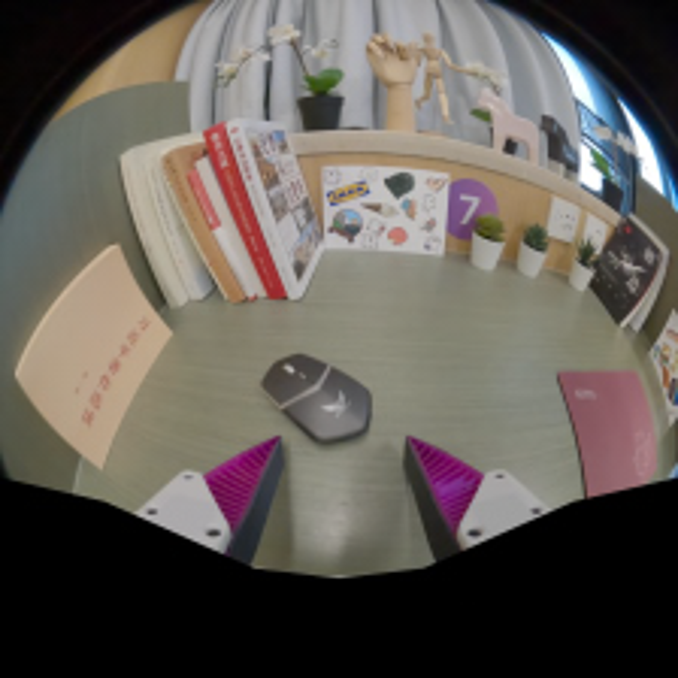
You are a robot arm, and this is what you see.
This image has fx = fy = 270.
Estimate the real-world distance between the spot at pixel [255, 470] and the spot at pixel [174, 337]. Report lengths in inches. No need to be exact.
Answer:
11
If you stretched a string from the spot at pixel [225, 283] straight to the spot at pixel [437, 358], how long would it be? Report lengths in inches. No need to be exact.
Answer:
11
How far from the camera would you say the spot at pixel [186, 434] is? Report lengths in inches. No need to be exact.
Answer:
8
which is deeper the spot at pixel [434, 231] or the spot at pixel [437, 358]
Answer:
spot at pixel [434, 231]
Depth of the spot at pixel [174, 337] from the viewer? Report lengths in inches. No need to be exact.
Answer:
12
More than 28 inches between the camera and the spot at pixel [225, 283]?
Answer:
Nope
